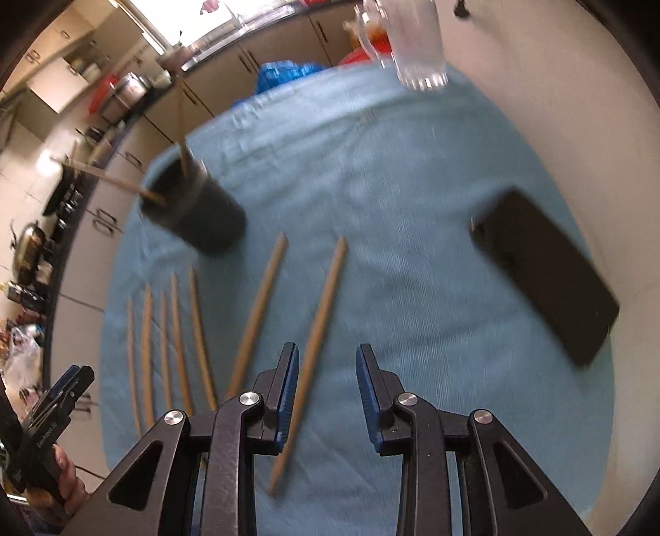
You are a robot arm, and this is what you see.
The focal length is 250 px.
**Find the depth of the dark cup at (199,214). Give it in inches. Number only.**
8.4

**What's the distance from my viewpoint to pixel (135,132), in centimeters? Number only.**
92.9

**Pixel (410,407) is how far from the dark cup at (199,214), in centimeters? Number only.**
23.0

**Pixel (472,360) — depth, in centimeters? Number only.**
15.5

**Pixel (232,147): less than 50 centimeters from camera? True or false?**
true

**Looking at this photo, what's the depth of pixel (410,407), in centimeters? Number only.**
7.2

